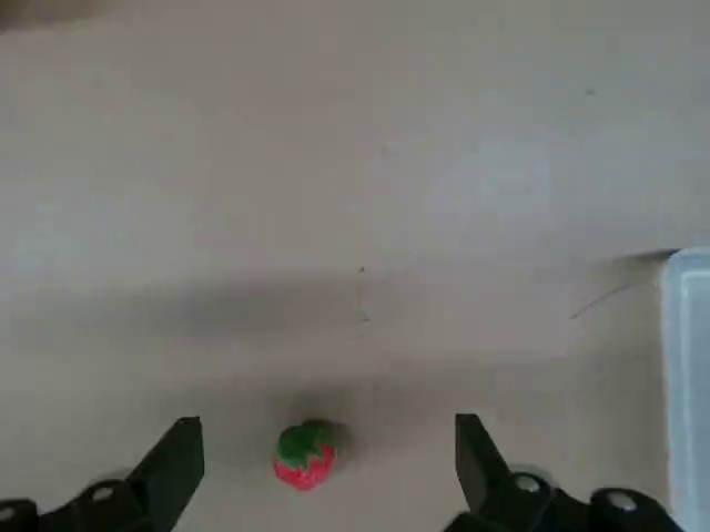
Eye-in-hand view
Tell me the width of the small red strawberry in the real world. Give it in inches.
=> 1.3
